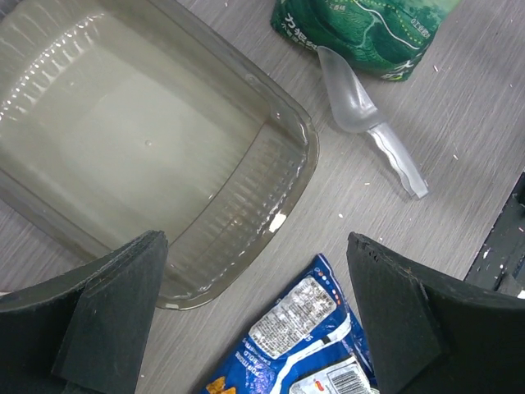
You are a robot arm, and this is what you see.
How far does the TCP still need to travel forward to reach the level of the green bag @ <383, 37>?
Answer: 259 mm
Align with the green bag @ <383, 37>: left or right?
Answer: Right
